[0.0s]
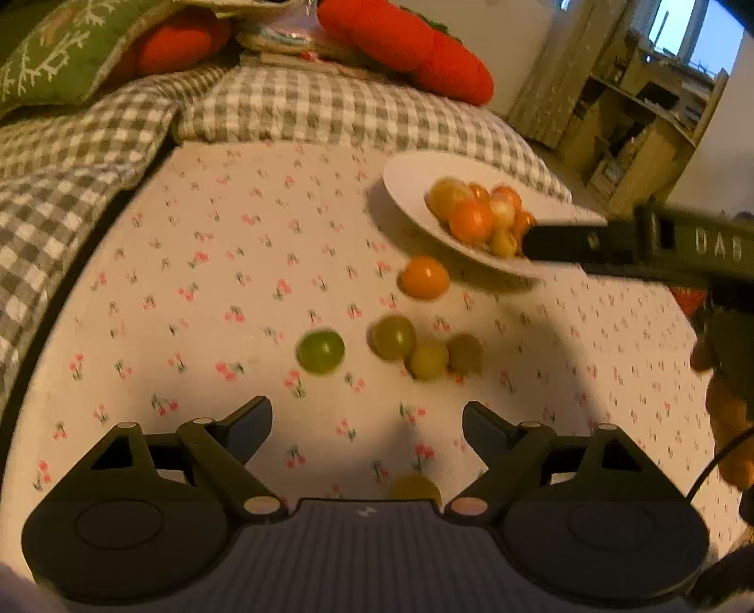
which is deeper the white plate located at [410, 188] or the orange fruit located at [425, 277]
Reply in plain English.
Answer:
Looks like the white plate.
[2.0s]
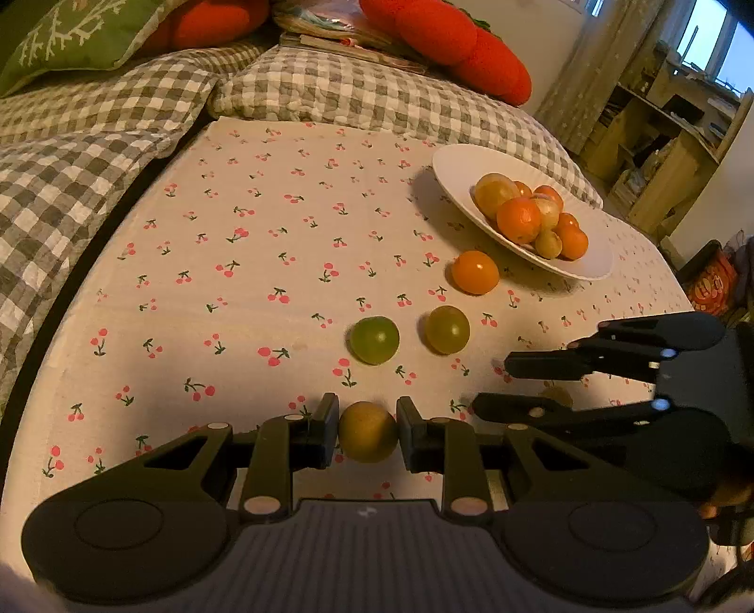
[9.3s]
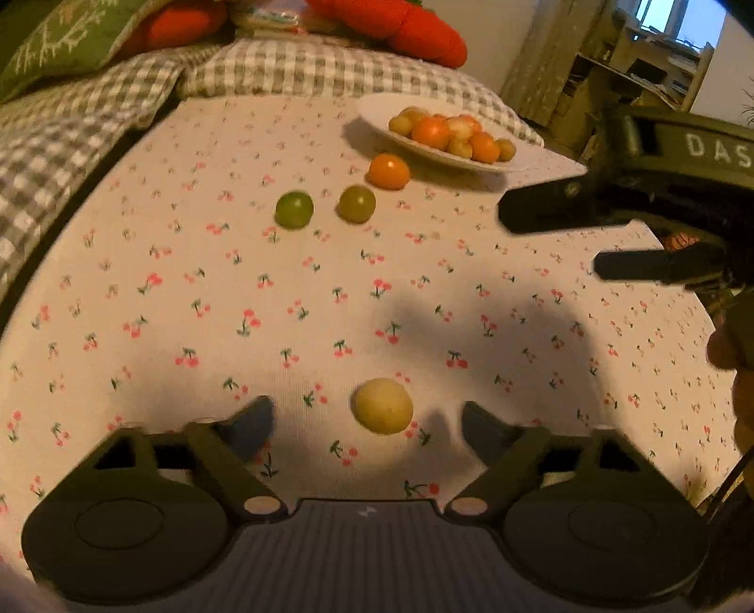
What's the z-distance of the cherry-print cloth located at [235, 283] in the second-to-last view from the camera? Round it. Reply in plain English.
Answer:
Roughly 21 cm.
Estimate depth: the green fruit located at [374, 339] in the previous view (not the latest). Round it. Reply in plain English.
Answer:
Approximately 19 cm.
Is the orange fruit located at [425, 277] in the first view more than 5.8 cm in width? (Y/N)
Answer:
N.
